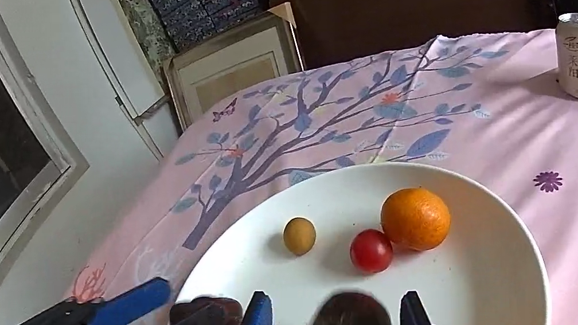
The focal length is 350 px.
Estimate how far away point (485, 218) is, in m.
0.221
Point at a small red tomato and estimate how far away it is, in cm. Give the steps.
Pixel: (371, 249)
Edges: (371, 229), (371, 273)
Span in pixels = 273 − 229 = 44 px
True span ≈ 3.0 cm
Depth = focal length × true span ÷ span in pixels = 350 × 3.0 ÷ 44 = 23.9 cm
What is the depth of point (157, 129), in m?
1.417
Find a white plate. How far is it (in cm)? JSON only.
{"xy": [483, 285], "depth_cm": 20.5}
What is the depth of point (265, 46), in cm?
116.2
